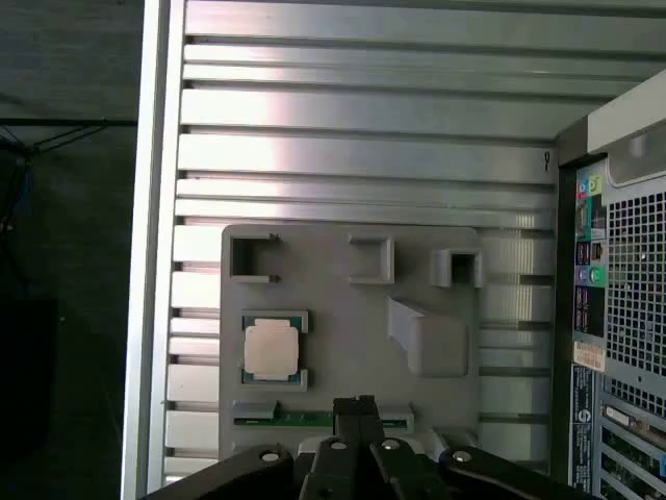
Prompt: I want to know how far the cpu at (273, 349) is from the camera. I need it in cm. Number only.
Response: 33.2

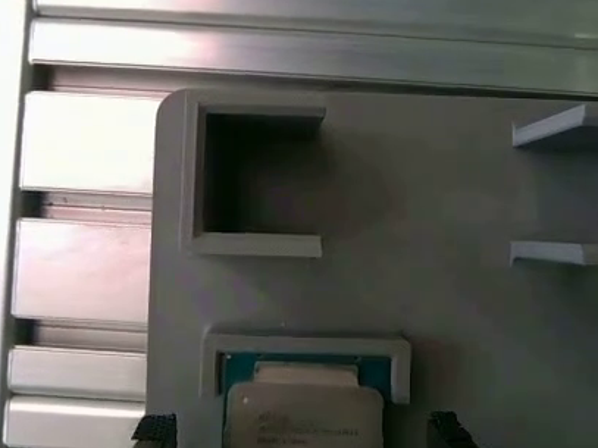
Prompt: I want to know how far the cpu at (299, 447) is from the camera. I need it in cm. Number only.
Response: 15.9

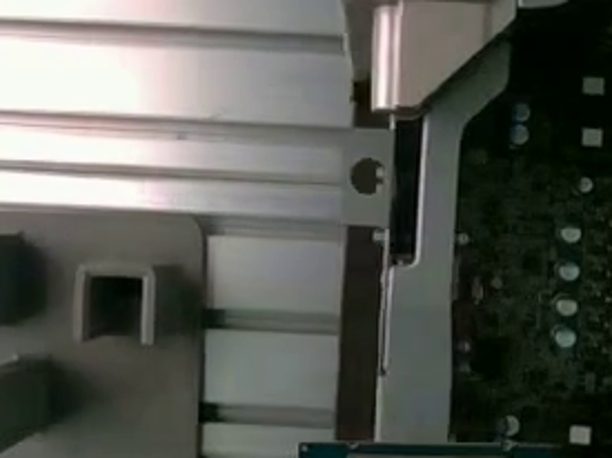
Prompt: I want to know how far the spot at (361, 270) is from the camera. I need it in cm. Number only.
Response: 35.7

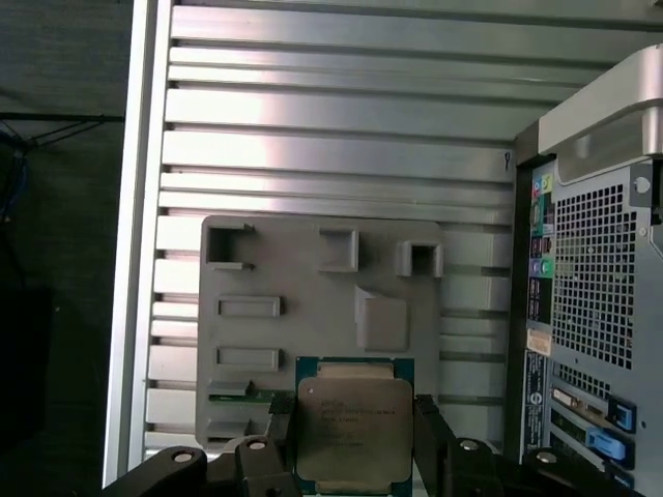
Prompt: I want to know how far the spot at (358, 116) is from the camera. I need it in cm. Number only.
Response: 38.3

